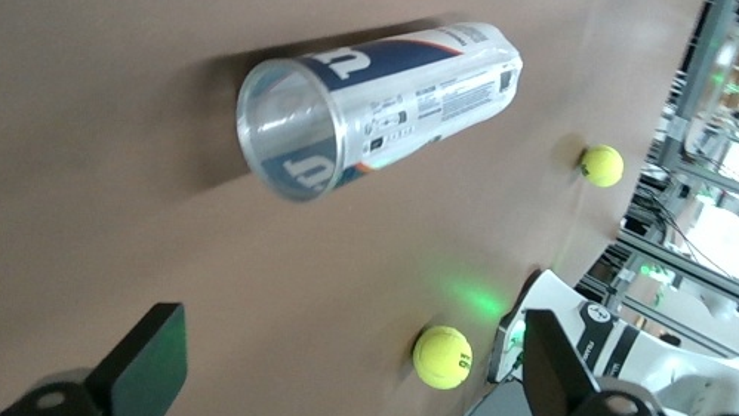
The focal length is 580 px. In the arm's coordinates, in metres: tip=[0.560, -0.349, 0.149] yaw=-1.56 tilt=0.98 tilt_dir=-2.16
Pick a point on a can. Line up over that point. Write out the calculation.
Can: at (373, 110)
Where the gripper would land: (85, 148)
Gap right in the picture ≈ 0.117 m
Gap up in the picture ≈ -0.013 m (as if seen from straight overhead; perspective puts the point's pixel above the landing spot)
Picture right, in the arm's axes = (cos(yaw), sin(yaw)) = (cos(-1.56), sin(-1.56)) = (0.011, -1.000)
Picture up, in the arm's axes = (-sin(yaw), cos(yaw)) = (1.000, 0.011)
Move = gap right × picture right + gap up × picture up = 0.117 × (0.011, -1.000) + (-0.013) × (1.000, 0.011) = (-0.012, -0.117) m
New position = tip + move = (0.560, -0.349) + (-0.012, -0.117) = (0.548, -0.466) m
Length of the move = √((-0.012)² + (-0.117)²) = 0.118 m
Already lined up (within 0.02 m)? 0.118 ≥ 0.02, so no
